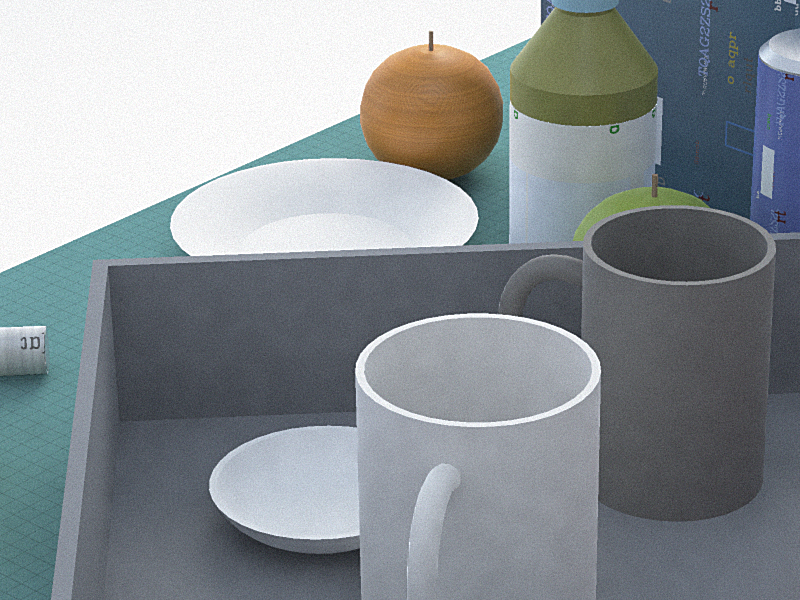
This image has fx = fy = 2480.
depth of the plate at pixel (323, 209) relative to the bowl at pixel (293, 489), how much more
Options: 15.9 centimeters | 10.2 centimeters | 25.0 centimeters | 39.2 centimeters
25.0 centimeters
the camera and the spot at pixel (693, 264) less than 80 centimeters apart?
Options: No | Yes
No
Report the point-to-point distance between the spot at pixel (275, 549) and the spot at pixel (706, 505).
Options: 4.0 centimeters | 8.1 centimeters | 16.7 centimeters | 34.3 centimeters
16.7 centimeters
